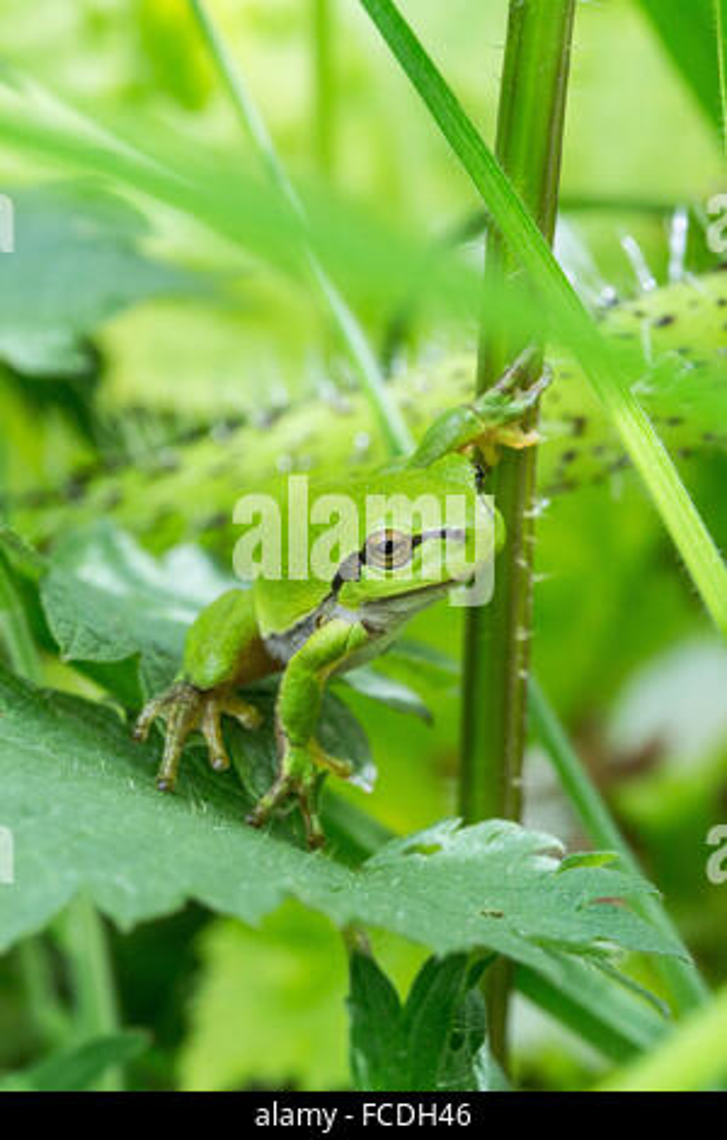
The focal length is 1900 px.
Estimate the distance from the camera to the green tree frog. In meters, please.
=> 0.144
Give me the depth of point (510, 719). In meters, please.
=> 0.142
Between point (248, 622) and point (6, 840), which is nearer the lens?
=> point (6, 840)
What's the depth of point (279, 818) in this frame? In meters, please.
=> 0.135
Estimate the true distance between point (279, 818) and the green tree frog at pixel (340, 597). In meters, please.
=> 0.018
